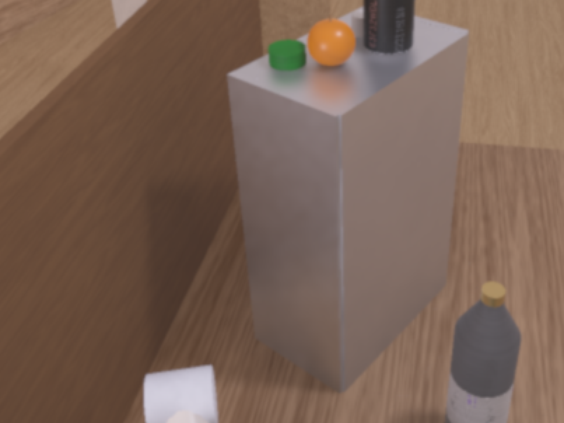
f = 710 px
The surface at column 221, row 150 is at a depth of 151cm.
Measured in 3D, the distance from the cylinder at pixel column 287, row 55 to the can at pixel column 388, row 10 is 15cm.
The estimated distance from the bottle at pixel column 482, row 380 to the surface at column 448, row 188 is 36cm.
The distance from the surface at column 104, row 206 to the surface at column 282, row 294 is 32cm.
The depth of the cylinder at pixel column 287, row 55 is 97cm.
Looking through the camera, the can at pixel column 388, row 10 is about 96cm away.
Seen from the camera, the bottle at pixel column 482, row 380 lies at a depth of 96cm.
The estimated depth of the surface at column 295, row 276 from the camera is 111cm.
